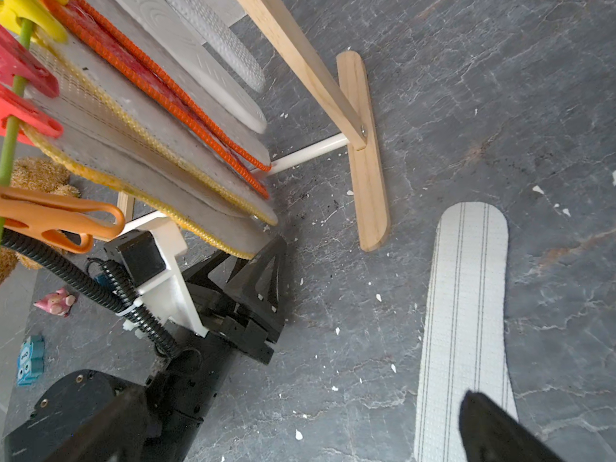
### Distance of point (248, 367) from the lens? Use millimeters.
360 millimeters.

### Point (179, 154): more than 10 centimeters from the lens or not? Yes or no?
Yes.

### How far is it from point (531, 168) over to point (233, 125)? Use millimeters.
269 millimeters.

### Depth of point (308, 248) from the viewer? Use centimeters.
35.5 centimeters.

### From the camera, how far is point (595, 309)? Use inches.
8.9 inches.

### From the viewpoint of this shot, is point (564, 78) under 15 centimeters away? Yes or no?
No.

